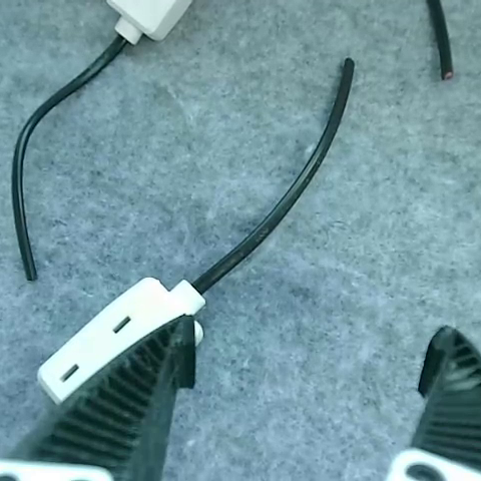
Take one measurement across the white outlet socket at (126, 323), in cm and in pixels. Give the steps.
True size ≈ 5.7 cm
Edge pixels: (39, 382), (188, 283)
Apparent size = √((188 - 39)² + (382 - 283)²) = 179 px
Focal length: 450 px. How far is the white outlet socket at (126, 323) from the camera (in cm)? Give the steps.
Depth = focal length × true size / apparent size = 450 × 5.7 / 179 = 14.3 cm
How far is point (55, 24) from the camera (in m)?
0.223
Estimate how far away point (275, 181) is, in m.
0.186
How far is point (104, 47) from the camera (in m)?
0.217
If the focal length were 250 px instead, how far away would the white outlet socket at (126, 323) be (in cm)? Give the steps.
Depth = focal length × true size / apparent size = 250 × 5.7 / 179 = 8.0 cm
